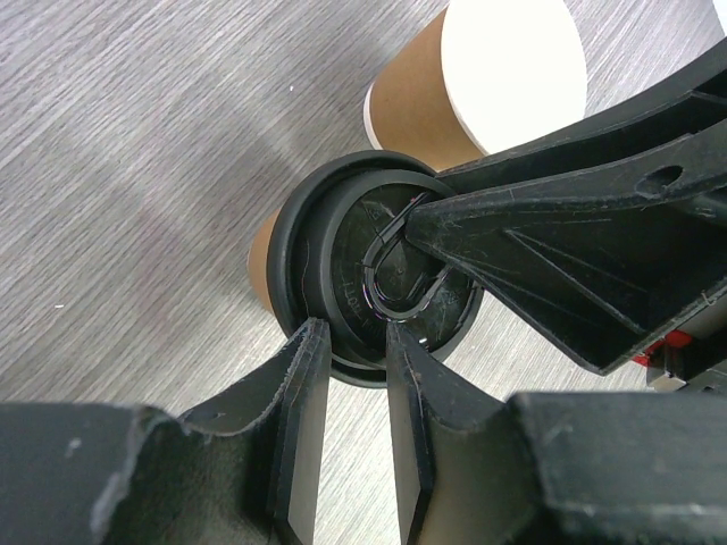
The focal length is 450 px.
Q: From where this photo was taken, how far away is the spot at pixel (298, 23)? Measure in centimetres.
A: Its depth is about 23.9 cm.
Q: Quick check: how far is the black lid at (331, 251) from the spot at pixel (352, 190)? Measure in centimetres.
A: roughly 2.2 cm
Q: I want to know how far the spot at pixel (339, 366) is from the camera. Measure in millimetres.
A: 153 mm or so.
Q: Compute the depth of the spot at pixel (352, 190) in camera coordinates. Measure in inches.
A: 5.7 in or so.
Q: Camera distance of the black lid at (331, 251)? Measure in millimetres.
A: Approximately 141 mm.
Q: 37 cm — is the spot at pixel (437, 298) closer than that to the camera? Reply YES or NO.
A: YES.
